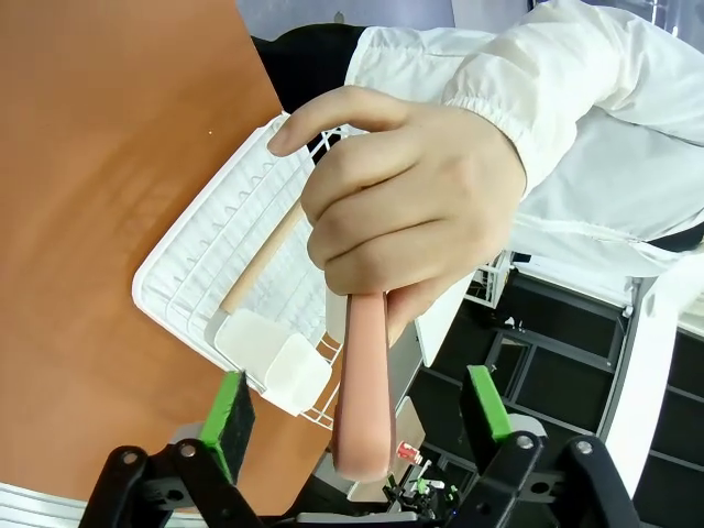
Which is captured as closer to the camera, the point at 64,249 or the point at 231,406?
the point at 231,406

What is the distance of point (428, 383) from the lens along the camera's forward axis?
511.0cm

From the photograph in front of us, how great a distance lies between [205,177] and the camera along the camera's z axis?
0.441 metres

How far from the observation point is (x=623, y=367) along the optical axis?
406.4 centimetres

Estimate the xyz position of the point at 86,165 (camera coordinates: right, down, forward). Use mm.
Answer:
(-249, -98, 307)

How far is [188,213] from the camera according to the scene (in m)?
0.424

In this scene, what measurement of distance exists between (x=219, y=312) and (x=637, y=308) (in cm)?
552.7

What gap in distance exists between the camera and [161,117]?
1.187ft

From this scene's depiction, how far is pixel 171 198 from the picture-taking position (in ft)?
1.342

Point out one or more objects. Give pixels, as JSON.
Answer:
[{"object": "pink handle", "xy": [365, 373]}]

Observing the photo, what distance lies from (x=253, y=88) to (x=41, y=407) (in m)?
0.451

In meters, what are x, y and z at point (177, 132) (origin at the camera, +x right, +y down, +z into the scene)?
(-0.189, -0.149, 0.386)

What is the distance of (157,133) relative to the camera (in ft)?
1.196

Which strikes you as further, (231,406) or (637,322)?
(637,322)

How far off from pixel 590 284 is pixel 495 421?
5.588 m

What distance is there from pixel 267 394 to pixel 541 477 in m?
0.398

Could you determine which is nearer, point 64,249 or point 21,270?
point 21,270

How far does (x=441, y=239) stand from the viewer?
0.189m
